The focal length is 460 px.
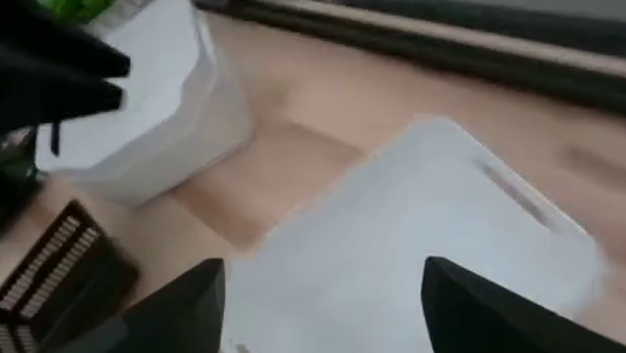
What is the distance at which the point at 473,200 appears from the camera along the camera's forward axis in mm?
340

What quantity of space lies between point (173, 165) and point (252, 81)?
13.6 cm

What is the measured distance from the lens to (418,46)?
414 mm

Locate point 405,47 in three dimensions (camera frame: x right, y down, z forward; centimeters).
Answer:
(8.2, -11.5, 42.4)

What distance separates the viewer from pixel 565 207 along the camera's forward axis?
0.314m

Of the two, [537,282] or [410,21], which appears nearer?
[537,282]

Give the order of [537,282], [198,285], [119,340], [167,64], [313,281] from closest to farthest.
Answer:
[119,340] → [198,285] → [537,282] → [313,281] → [167,64]

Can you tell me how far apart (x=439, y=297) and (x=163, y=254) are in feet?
1.300

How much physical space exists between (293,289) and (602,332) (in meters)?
0.207

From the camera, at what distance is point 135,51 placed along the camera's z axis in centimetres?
46.5

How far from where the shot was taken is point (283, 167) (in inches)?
17.13

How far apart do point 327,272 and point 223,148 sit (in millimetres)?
174

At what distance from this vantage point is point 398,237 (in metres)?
0.350

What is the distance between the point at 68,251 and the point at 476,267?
0.399m

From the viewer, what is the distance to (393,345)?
0.313m

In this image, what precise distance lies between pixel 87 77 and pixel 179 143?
20.0cm

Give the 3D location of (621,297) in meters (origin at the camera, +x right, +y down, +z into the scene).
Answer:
(0.181, 0.071, 0.275)

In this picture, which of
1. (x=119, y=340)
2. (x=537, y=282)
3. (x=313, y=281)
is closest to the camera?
(x=119, y=340)

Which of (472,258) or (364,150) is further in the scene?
(364,150)

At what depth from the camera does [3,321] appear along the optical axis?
44.5cm

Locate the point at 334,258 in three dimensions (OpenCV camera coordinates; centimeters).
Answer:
(1.7, 6.5, 36.4)

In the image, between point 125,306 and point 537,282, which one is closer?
point 537,282

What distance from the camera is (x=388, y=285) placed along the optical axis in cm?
33.5
